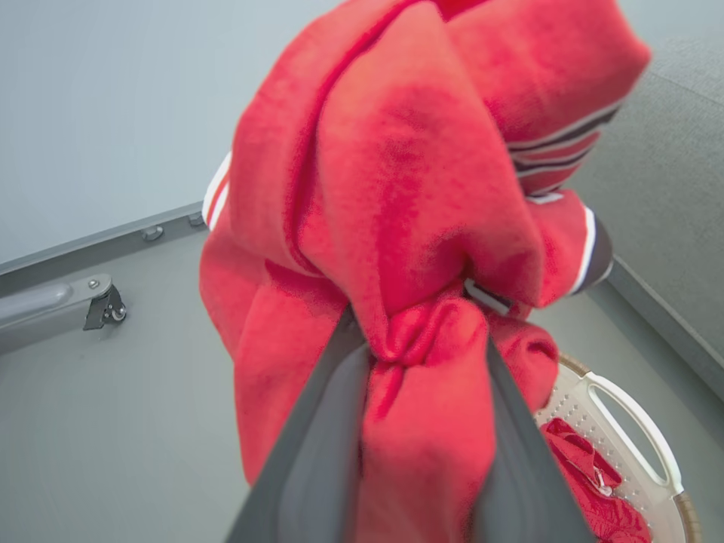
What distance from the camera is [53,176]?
0.582 meters

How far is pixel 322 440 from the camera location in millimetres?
61

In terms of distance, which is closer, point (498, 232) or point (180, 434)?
point (498, 232)

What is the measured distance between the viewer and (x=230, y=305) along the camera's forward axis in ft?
0.373

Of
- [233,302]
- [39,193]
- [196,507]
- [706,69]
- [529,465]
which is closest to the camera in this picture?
[529,465]

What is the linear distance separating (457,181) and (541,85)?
2.2 cm

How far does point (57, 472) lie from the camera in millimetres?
505

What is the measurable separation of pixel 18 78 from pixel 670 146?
0.792m

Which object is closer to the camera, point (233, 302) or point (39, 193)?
point (233, 302)

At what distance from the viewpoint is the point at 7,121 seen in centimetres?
51.1

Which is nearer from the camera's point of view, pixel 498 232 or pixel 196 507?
pixel 498 232

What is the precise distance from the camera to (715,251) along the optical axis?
33.3 cm

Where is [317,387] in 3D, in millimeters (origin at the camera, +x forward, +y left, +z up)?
(70, 8, -21)

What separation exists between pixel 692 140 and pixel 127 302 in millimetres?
838

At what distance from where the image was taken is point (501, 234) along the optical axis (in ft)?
0.217

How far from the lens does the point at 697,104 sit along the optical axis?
33.3cm

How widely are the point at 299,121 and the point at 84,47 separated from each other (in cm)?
60.0

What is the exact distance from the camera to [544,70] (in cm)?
5.9

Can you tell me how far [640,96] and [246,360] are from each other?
0.506 metres

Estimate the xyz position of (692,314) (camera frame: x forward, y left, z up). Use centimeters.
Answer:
(37.9, -37.8, -5.0)

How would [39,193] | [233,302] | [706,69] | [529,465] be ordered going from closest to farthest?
1. [529,465]
2. [233,302]
3. [706,69]
4. [39,193]

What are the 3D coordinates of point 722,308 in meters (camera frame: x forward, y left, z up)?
(0.342, -0.378, -0.040)

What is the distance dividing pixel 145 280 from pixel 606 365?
2.541ft
